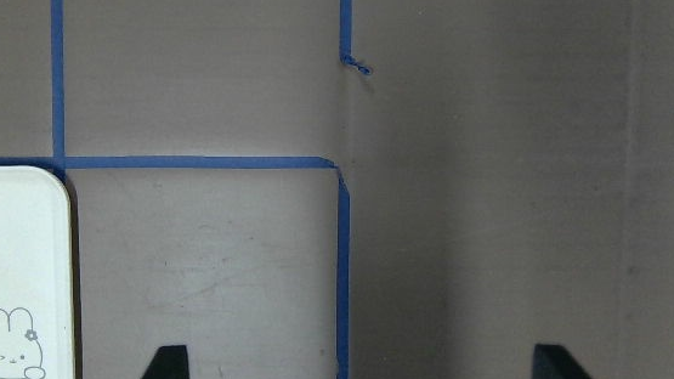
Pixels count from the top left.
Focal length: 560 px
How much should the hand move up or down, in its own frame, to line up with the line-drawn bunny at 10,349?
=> Go 146 mm down.
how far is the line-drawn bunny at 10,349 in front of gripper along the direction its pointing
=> That'd be 305 mm.
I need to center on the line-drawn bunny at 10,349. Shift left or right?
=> Left, no doubt.
